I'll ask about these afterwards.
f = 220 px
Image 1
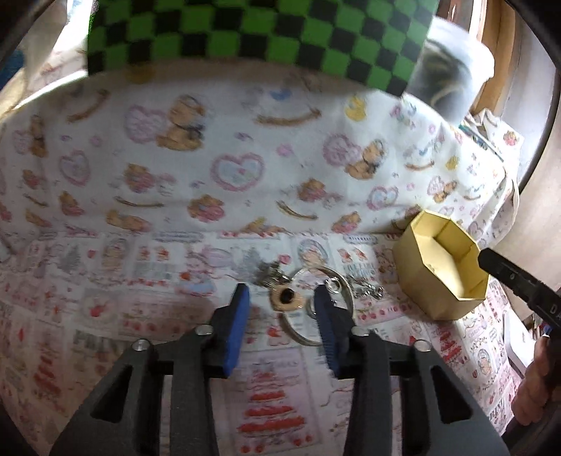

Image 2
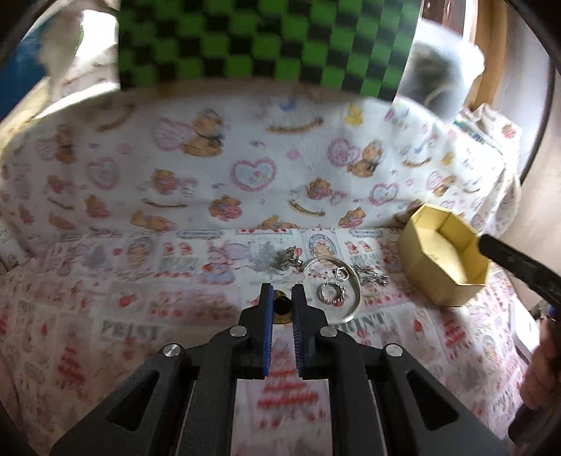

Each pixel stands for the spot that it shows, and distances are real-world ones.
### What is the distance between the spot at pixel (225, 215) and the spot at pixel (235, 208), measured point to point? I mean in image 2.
13 millimetres

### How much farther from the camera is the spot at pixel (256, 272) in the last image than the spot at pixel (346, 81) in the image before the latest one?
74 millimetres

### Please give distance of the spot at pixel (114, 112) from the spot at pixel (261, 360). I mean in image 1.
176 millimetres

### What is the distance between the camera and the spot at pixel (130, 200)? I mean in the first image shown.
134 millimetres

